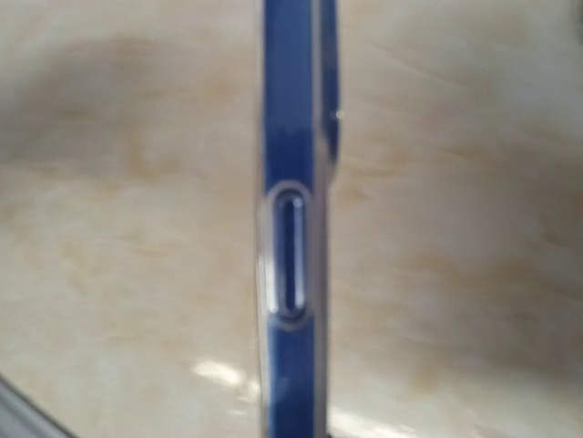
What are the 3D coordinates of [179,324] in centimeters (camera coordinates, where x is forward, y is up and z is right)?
(26.7, -6.2, -6.3)

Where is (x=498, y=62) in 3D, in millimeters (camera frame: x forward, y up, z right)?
(199, 73, 98)

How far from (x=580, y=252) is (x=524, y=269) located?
0.025 meters

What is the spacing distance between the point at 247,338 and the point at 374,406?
0.076 metres

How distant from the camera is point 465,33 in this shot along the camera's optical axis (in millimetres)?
209

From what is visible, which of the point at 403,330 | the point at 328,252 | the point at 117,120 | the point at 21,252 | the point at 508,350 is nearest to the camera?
the point at 508,350

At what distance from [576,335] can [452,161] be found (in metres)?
0.092

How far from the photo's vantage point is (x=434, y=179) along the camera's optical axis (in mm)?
207

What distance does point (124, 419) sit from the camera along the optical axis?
0.919 feet

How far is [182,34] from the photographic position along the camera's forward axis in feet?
0.998

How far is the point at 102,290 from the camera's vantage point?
0.305 m

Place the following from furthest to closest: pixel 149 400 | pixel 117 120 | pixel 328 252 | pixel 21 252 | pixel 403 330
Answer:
pixel 21 252 > pixel 117 120 > pixel 149 400 > pixel 328 252 > pixel 403 330

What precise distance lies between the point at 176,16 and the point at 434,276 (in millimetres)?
249

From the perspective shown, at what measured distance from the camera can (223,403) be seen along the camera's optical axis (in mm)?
244

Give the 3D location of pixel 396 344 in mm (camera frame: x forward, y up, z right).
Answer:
(204, -57, 50)

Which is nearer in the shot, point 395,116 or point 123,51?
point 395,116

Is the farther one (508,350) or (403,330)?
(403,330)

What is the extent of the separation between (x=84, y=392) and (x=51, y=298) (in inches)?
3.11

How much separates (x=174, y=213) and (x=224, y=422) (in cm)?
12.6

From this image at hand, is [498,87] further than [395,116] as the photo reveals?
No

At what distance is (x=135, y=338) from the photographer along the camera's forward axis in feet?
0.930

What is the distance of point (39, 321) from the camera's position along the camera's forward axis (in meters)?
0.339

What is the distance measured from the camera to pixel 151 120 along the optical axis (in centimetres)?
30.5
